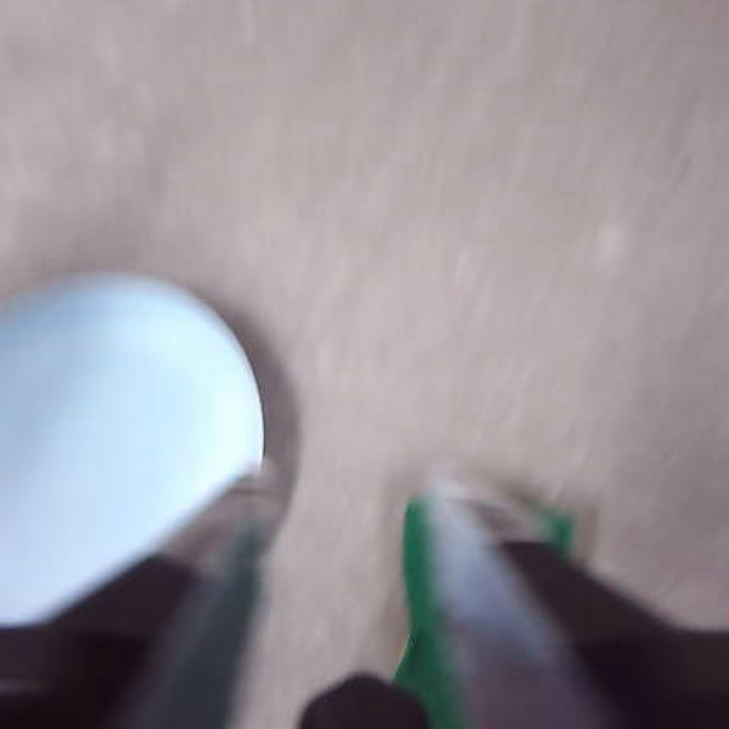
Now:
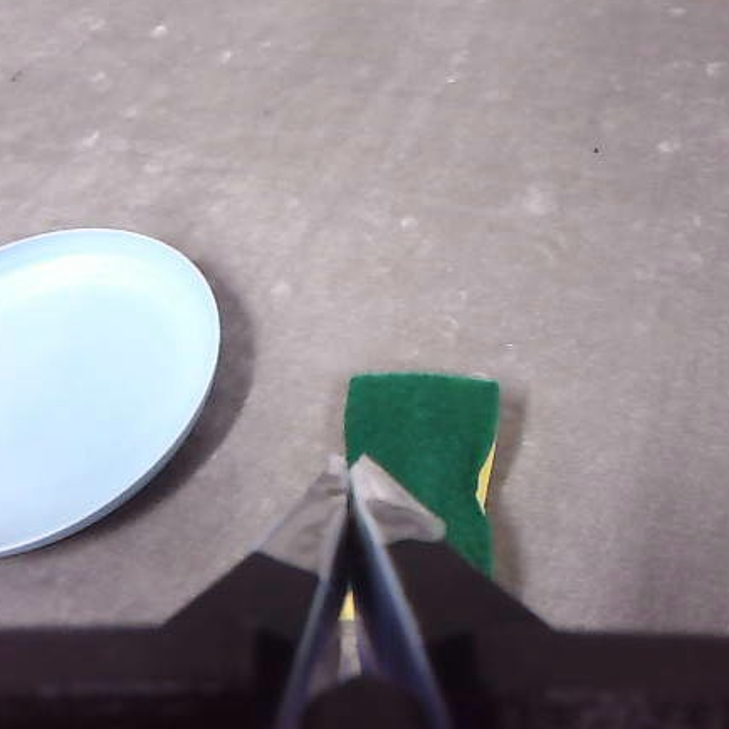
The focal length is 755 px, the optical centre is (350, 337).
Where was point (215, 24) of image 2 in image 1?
out of view
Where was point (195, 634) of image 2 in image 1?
on the gripper
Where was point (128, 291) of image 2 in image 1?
[161, 355]
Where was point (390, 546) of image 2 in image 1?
on the gripper
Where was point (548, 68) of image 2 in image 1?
[625, 47]
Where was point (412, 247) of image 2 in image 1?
[470, 299]
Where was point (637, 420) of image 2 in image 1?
out of view
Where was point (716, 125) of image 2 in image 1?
out of view
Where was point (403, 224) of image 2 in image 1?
[459, 266]
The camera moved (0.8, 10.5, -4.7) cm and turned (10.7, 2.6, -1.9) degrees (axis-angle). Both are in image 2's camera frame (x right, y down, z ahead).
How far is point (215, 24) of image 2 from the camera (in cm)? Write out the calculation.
Same point in image 1: out of view, so can't triangulate
Depth by eye ≈ 61.1 cm
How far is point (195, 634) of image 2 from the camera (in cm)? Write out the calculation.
Same point in image 1: it moves with the camera, so can't triangulate
Depth by eye ≈ 5.8 cm
